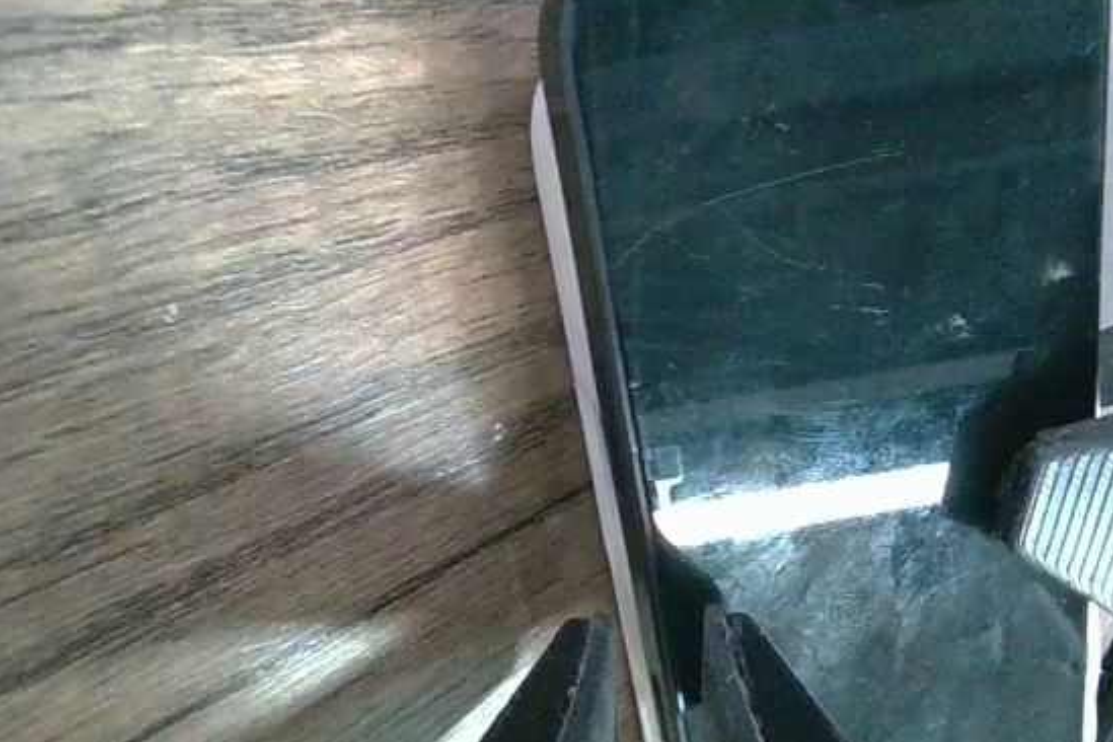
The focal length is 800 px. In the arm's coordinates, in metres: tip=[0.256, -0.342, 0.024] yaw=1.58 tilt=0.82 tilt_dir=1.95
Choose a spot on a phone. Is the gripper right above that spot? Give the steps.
Phone: at (818, 114)
Where the gripper would land: (658, 663)
Offset right in the picture ≈ 0.015 m
Offset up in the picture ≈ 0.064 m
Picture right, in the arm's axes = (cos(yaw), sin(yaw)) = (cos(1.58), sin(1.58)) = (-0.009, 1.000)
Picture up, in the arm's axes = (-sin(yaw), cos(yaw)) = (-1.000, -0.009)
Move = offset right × picture right + offset up × picture up = 0.015 × (-0.009, 1.000) + 0.064 × (-1.000, -0.009) = (-0.064, 0.014) m
New position = tip + move = (0.256, -0.342) + (-0.064, 0.014) = (0.192, -0.328) m
Length of the move = √((-0.064)² + 0.014²) = 0.066 m
Lined up (within 0.02 m)? 0.066 ≥ 0.02, so no
